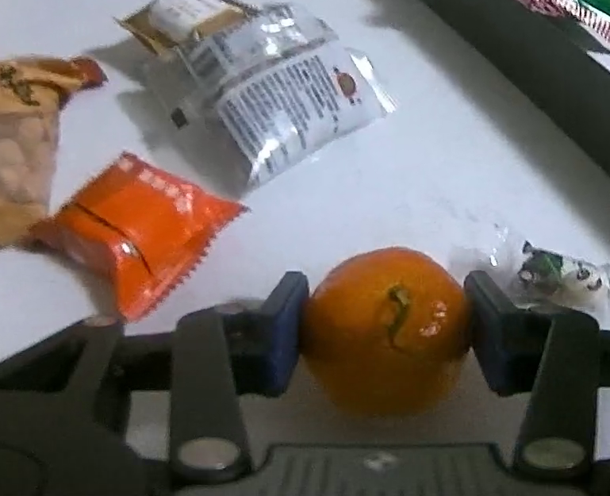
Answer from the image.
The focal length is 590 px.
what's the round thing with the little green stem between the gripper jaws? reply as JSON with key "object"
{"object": "orange"}
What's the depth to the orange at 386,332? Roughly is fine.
Approximately 5 inches
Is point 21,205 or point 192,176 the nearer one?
Point 21,205
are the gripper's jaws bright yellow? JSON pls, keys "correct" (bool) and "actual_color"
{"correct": false, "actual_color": "black"}
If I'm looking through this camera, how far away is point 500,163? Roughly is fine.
Approximately 9 inches
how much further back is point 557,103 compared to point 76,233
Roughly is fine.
Approximately 3 inches
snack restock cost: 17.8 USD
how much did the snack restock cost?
The snack restock cost 17.8 USD.
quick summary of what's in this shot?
A black gripper holds a small orange fruit over a white surface with several wrapped snack packets lying around.
